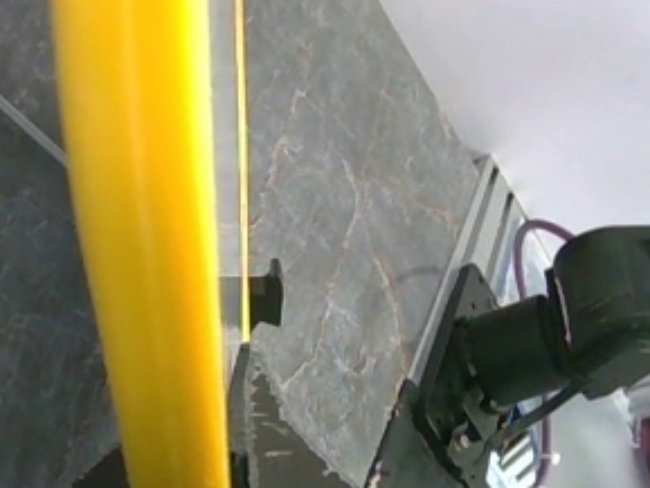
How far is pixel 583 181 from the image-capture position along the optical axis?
0.849 m

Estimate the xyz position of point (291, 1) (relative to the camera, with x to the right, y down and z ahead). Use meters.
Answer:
(-0.024, -0.169, 0.619)

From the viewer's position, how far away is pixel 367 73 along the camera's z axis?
2.256ft

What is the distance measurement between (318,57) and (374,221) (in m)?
0.123

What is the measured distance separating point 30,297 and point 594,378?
0.354 m

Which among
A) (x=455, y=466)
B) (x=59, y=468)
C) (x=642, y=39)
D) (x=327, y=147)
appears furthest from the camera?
(x=642, y=39)

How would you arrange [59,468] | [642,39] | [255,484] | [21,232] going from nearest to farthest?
[255,484] → [59,468] → [21,232] → [642,39]

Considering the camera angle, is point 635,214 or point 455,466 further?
point 635,214

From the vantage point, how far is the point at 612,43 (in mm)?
782

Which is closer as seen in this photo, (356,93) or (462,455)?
(462,455)

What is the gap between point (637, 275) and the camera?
527 mm

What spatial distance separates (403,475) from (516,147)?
43.9 cm

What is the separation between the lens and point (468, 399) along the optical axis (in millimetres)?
569

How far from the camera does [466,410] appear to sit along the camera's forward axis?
0.562 metres

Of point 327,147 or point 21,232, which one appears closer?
point 21,232

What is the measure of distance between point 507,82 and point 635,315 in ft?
1.173

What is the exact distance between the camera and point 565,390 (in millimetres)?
569

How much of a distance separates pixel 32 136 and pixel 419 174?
0.403 meters

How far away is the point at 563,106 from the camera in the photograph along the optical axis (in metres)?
0.817

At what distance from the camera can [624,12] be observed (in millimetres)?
768

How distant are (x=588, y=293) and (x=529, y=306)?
0.050 meters

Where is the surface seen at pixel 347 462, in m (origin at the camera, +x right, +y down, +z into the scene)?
(0.011, 0.110, 0.447)

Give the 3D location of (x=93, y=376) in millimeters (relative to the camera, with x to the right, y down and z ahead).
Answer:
(-86, 49, 320)
